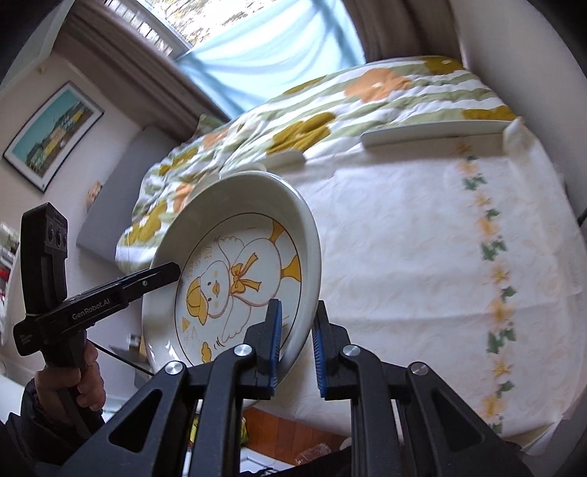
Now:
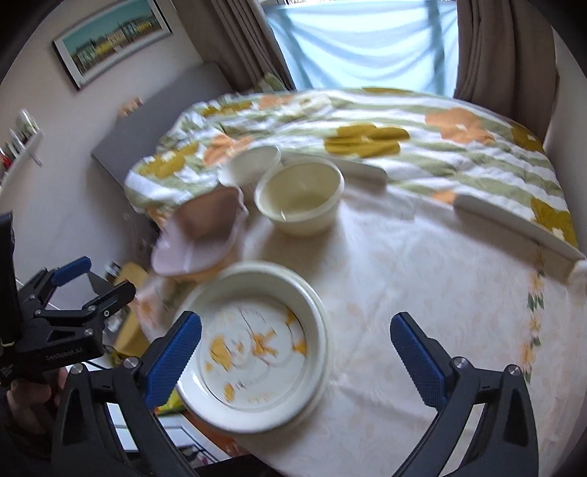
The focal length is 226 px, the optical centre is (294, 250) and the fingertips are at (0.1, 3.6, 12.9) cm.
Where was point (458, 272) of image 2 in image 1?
[383, 193]
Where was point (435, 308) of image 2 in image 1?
[372, 227]
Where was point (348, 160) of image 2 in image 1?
[272, 156]
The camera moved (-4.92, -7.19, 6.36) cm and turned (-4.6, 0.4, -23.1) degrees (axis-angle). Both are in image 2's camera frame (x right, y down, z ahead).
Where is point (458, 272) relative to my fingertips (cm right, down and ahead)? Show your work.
Same point in image 1: (383, 193)
Lens distortion: too large to triangulate
Depth by eye ≈ 21.4 cm
Right of the camera ≈ 19.4 cm
Down from the camera ≈ 2.5 cm
Offset = (right, down, depth) − fingertips = (19.4, 2.5, 21.4) − (0.1, 3.6, 12.9) = (19.3, -1.1, 8.5) cm
If I closed now, would that point be between the fingertips? no
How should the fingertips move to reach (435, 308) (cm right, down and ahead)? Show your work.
Same point in image 1: (372, 227)
Lens distortion: too large to triangulate
Depth by eye ≈ 20.4 cm
Right of the camera ≈ 15.3 cm
Down from the camera ≈ 6.2 cm
Offset = (right, down, depth) − fingertips = (15.3, 6.2, 20.4) − (0.1, 3.6, 12.9) = (15.2, 2.6, 7.5) cm
If I closed now, would that point be between the fingertips? no
